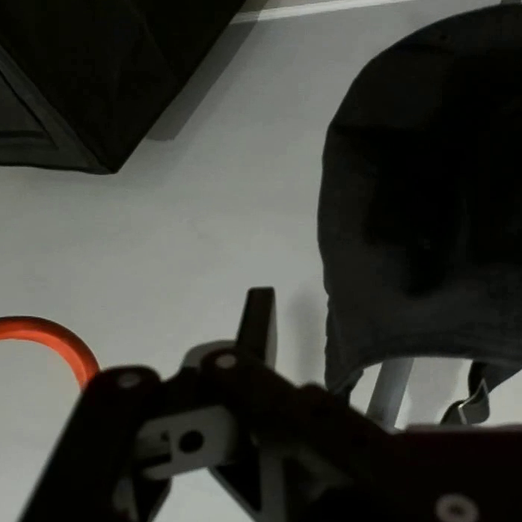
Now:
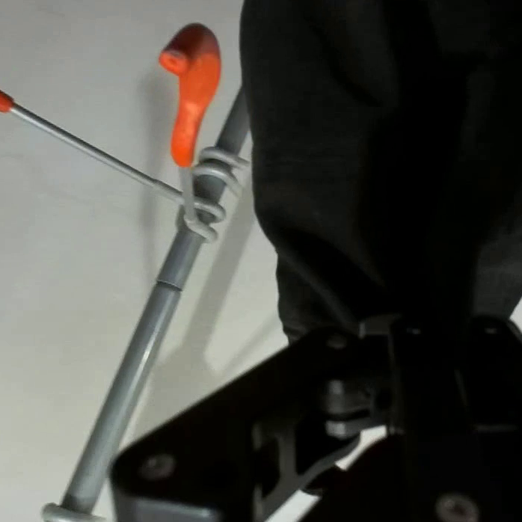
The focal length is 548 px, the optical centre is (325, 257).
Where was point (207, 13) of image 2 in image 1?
hidden
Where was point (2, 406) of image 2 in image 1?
out of view
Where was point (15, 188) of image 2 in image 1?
hidden
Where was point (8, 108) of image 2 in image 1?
hidden
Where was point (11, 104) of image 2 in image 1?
hidden
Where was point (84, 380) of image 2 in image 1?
out of view
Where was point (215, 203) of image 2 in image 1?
hidden
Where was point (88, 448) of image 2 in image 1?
out of view
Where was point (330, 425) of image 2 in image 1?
on the gripper
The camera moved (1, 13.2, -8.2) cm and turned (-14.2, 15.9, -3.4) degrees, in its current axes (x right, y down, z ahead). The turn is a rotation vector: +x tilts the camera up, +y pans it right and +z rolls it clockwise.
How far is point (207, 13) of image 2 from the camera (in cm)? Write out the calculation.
In image 1: hidden, so can't triangulate
Depth by eye ~ 86.3 cm
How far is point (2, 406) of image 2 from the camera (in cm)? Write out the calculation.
In image 1: out of view, so can't triangulate
Depth by eye ~ 65.9 cm
